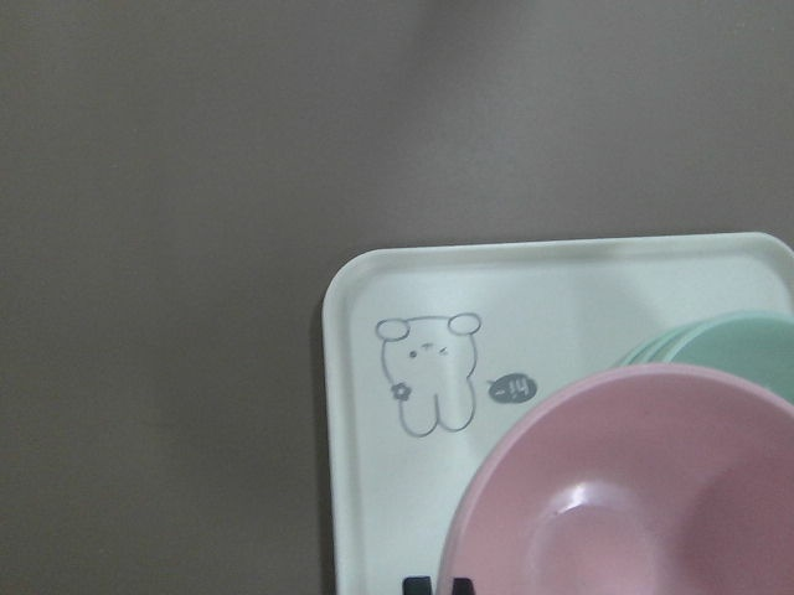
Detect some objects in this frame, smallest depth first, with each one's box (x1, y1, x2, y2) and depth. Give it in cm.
light green bowl: [651, 312, 794, 403]; 29.1 cm
white tray: [323, 233, 794, 595]; 31.5 cm

